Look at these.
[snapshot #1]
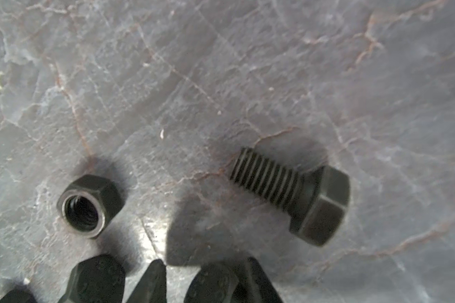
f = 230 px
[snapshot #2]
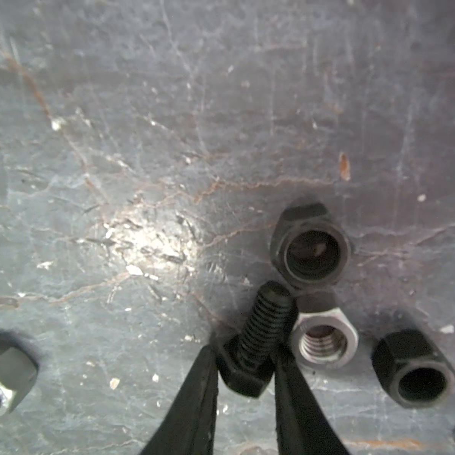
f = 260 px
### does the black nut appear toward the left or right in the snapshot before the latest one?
left

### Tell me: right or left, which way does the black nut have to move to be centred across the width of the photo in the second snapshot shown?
left

